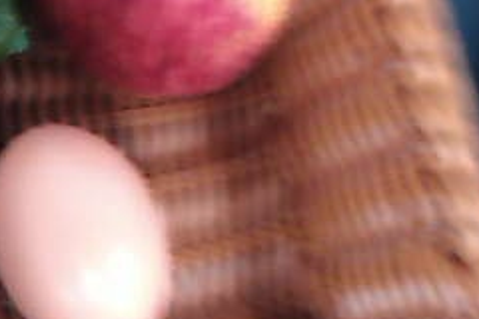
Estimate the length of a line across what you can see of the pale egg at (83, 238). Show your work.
Real size ≈ 4.2 cm
Edges: (0, 280), (154, 203)
Size in pixels = √((154 - 0)² + (280 - 203)²) = 172 px
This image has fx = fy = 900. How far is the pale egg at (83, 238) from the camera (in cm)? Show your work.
Depth = focal length × real size / size in pixels = 900 × 4.2 / 172 = 22.0 cm
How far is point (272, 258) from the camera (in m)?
0.267
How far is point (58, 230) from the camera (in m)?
0.217
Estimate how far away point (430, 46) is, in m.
0.232
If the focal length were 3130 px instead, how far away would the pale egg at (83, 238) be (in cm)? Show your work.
Depth = focal length × real size / size in pixels = 3130 × 4.2 / 172 = 76.4 cm
